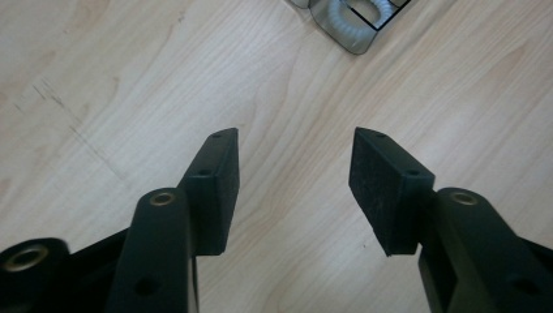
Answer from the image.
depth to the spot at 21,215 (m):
0.221
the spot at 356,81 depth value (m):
0.234
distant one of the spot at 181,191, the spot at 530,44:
spot at 530,44
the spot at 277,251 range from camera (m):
0.215
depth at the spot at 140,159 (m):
0.227
